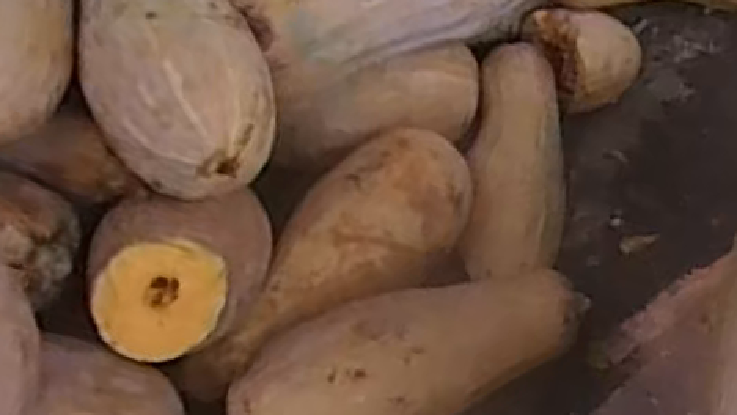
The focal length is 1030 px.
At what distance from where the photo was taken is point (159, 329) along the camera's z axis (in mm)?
789

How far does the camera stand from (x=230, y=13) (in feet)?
2.596

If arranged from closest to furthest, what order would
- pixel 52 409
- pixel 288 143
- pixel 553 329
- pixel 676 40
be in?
pixel 52 409, pixel 553 329, pixel 288 143, pixel 676 40

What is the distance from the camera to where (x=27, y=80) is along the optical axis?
76.3 cm

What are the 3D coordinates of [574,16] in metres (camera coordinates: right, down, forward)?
(0.207, -0.193, 1.015)

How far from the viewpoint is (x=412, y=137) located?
926 millimetres

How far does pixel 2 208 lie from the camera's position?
789mm

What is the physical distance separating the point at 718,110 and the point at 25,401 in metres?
0.715

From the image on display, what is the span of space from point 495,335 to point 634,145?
30.8cm

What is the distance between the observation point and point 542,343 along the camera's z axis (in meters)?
0.846

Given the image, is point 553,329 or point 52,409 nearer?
point 52,409

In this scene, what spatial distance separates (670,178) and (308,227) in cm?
36.7

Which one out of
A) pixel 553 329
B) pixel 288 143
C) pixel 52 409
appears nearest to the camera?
pixel 52 409

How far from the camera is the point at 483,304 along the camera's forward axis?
85.0cm

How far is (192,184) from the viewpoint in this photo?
2.459 ft

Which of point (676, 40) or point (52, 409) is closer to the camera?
point (52, 409)

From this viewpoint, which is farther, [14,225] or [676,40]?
[676,40]

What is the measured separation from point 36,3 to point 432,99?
0.342 m

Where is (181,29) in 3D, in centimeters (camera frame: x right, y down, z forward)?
(-12.6, -12.4, 74.9)

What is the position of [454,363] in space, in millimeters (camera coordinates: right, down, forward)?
(70, 125, 822)

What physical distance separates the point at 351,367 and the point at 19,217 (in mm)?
262

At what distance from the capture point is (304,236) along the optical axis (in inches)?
35.16

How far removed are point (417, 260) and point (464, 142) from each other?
0.548ft
